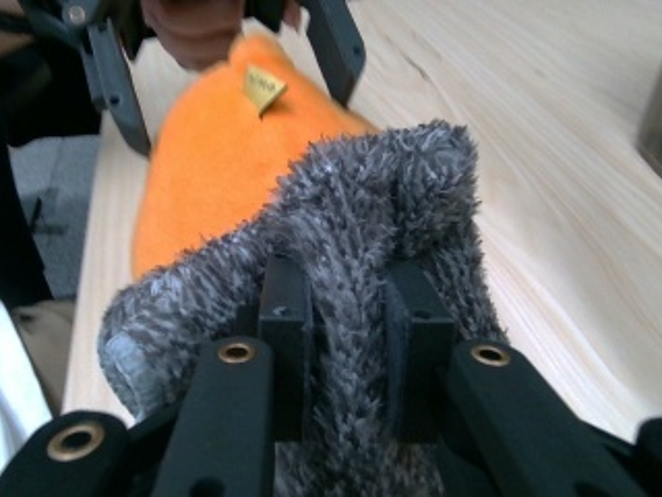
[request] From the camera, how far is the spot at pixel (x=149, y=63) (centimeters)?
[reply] 42.9 centimeters
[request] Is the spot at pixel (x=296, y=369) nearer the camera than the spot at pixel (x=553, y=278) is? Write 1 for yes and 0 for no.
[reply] 1
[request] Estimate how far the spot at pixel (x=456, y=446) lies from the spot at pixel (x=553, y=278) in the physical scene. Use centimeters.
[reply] 18.4 centimeters
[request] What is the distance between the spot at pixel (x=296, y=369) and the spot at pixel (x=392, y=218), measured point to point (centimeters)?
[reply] 3.2 centimeters
